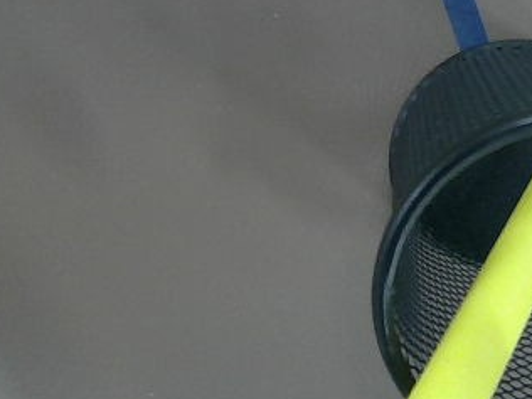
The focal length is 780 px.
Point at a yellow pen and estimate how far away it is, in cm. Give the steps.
Position in the image: (507, 305)
Edge pixels: (472, 285), (531, 314)
Size in pixels = sqrt((531 - 472)**2 + (314 - 285)**2) = 66 px
Physical size ~ 1.5 cm
Distance from the camera = focal length * physical size / size in pixels = 780 * 1.5 / 66 = 17.7 cm
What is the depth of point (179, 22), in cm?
25.4
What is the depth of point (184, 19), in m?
0.254
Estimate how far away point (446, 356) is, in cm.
16.7
